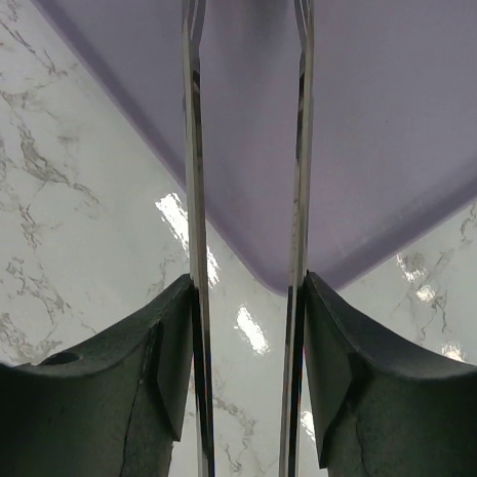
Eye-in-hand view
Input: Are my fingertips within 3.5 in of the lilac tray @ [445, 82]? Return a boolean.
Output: False
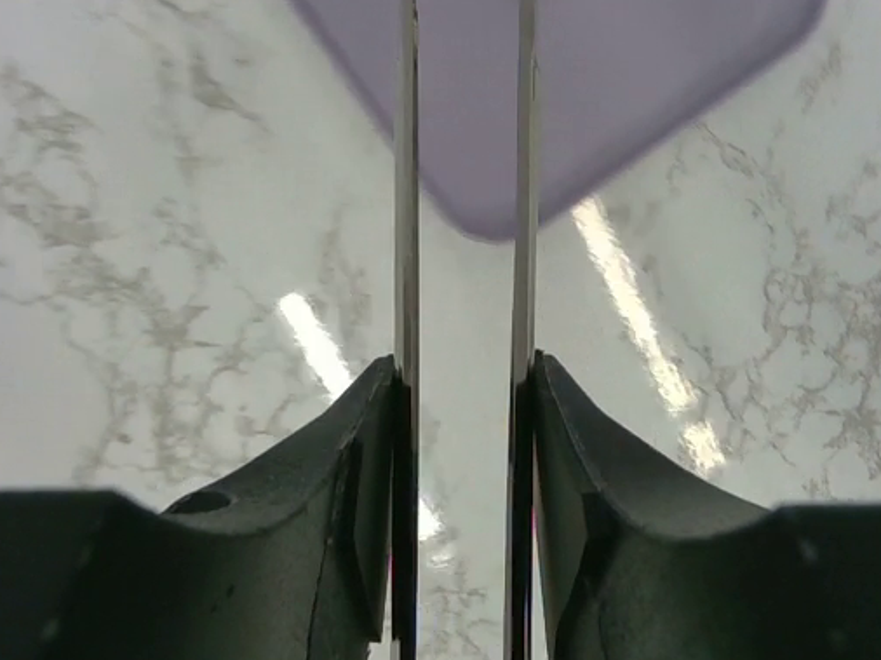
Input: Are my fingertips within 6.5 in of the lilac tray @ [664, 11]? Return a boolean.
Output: False
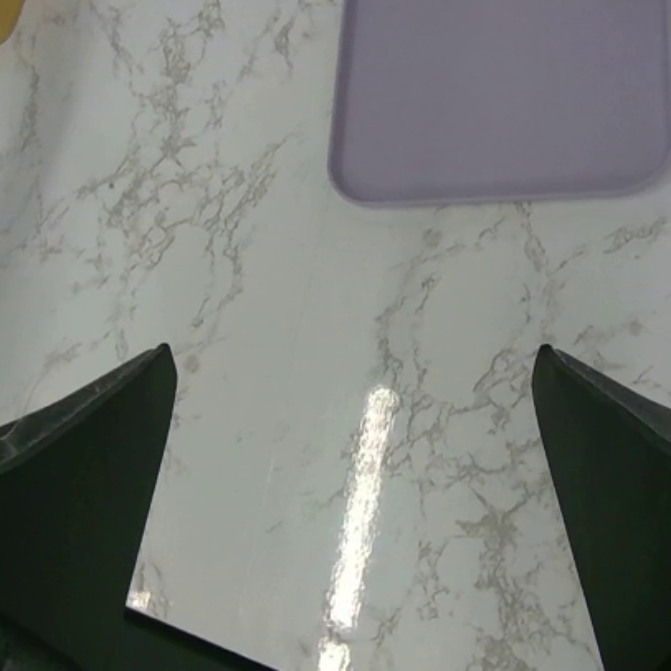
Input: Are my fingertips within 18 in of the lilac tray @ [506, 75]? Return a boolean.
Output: True
